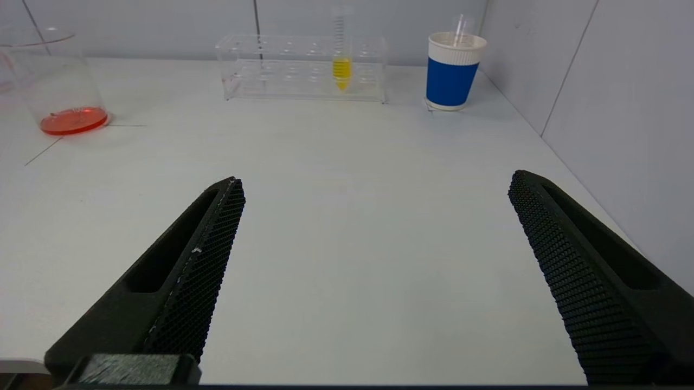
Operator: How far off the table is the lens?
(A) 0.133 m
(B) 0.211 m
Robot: B
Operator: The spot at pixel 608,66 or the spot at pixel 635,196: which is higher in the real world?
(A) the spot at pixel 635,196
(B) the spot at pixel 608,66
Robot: B
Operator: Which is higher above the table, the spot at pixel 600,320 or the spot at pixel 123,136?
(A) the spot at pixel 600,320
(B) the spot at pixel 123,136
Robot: A
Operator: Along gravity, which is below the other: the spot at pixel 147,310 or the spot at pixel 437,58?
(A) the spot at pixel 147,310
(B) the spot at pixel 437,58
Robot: B
